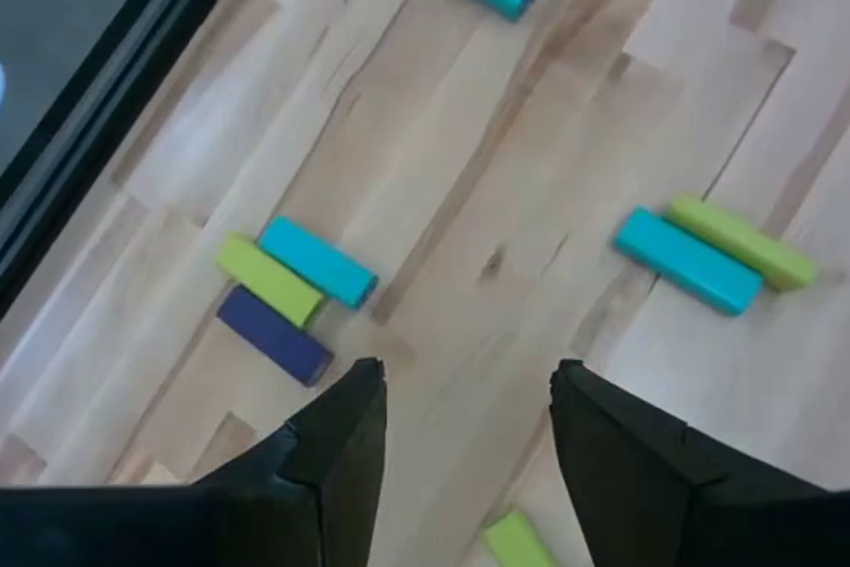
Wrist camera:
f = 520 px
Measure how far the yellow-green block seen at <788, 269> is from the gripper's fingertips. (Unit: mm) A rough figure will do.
231mm
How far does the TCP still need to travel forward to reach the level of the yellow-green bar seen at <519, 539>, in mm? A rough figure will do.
115mm
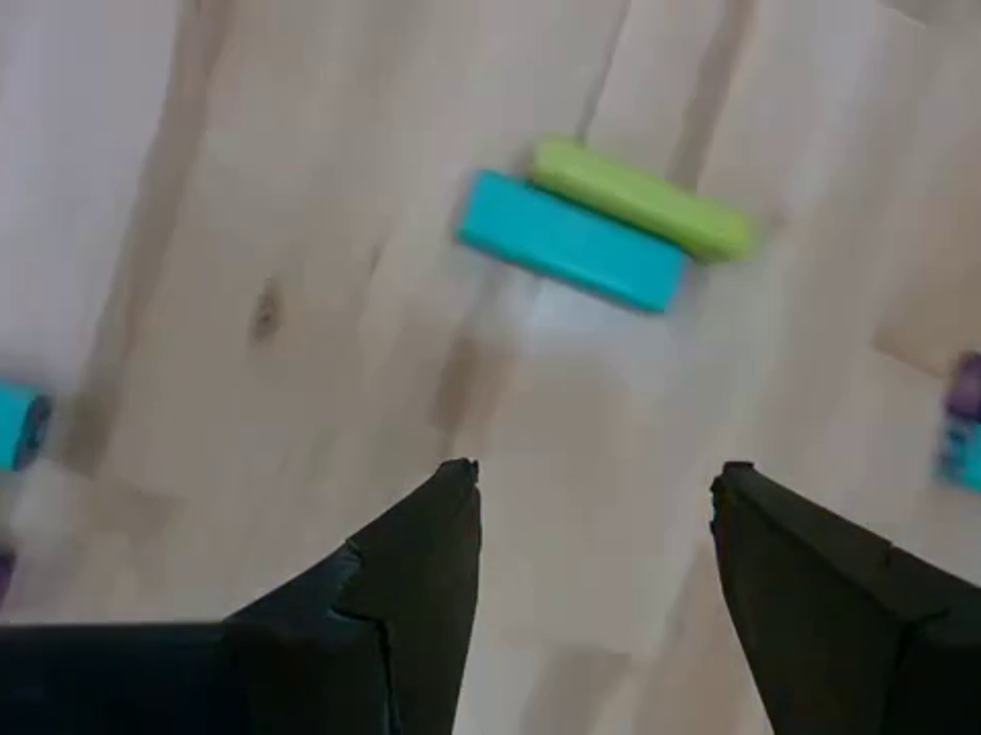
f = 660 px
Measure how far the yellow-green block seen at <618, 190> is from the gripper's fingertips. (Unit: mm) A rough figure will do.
130mm
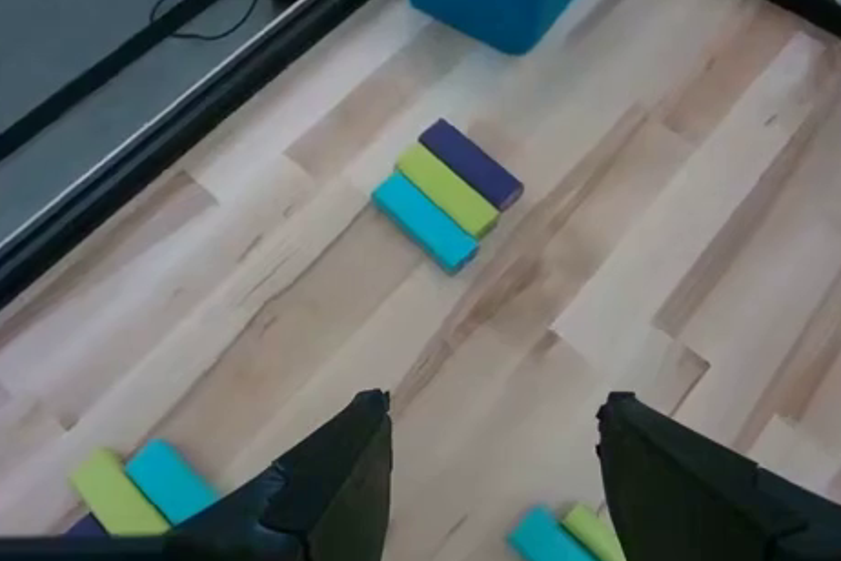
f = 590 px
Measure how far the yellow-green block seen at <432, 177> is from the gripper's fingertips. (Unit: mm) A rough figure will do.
297mm
